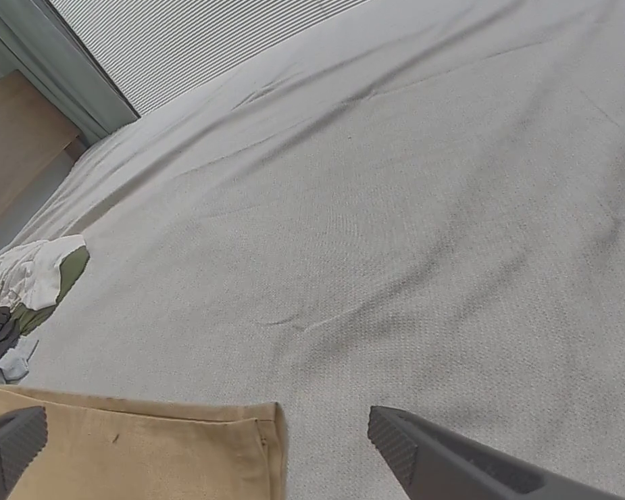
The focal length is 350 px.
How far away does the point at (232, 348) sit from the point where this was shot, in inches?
Close to 10.2 inches.

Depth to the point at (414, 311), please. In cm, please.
The point at (414, 311) sits about 22.2 centimeters away.

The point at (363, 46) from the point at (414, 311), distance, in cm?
About 53.4 centimeters.

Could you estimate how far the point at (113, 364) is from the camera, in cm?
It's 29.7 centimeters away.

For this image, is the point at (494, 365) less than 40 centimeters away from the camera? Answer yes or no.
yes

